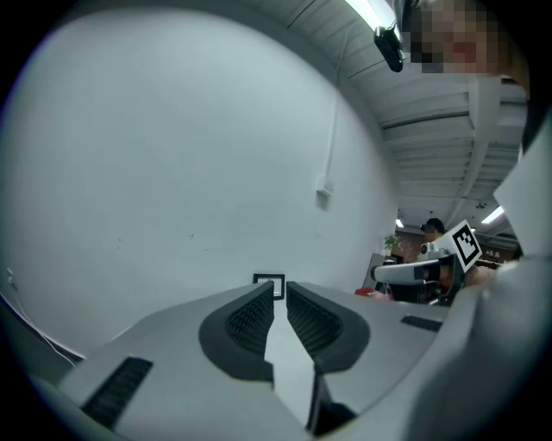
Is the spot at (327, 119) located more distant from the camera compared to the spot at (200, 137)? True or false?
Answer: True
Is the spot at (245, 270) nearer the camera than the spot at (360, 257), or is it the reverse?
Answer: spot at (245, 270)
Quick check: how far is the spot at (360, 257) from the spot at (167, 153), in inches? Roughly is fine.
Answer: 56
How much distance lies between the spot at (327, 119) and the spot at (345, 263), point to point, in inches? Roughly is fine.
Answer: 39
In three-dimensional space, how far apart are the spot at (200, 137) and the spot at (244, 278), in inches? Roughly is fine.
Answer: 22
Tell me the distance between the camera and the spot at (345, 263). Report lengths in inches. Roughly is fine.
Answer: 35
